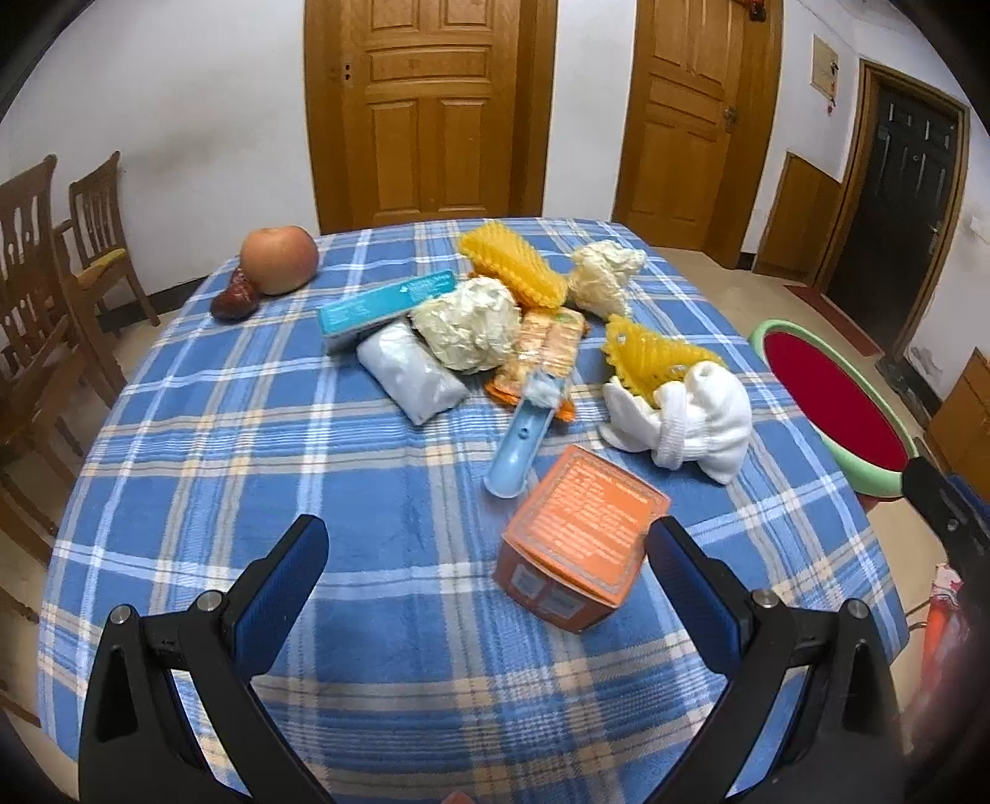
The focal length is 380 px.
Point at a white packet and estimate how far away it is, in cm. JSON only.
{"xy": [410, 375], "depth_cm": 19.1}
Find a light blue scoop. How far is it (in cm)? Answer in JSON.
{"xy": [531, 420], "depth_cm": 18.5}
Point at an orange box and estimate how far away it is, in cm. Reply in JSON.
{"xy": [572, 545], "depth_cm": 11.0}
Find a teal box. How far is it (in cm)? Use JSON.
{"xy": [345, 319], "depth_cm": 20.3}
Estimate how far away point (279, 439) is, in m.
0.188
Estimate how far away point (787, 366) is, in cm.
33.8
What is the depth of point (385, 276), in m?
0.320
